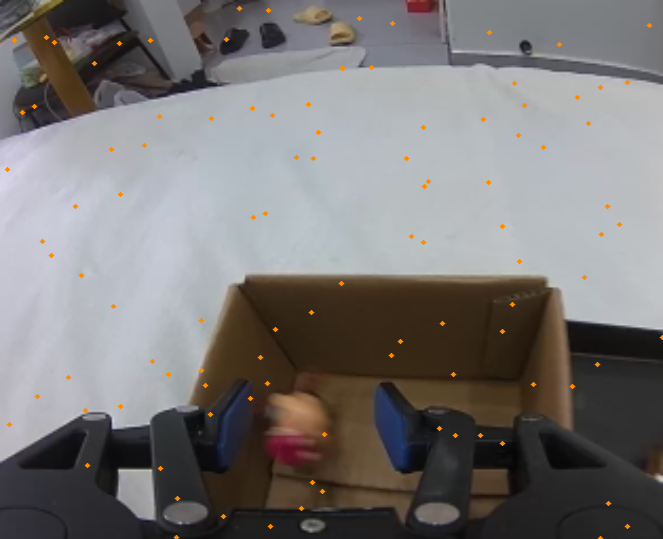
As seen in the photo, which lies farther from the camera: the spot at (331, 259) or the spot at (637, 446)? The spot at (331, 259).
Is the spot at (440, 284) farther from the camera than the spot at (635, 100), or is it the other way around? The spot at (635, 100).
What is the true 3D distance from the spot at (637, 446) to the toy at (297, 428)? ~7.9 inches.
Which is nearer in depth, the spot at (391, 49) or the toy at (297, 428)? The toy at (297, 428).
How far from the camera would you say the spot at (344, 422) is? ~9.1 inches.
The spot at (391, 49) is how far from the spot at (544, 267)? ~58.7 inches.
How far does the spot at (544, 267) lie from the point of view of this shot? ~11.4 inches.
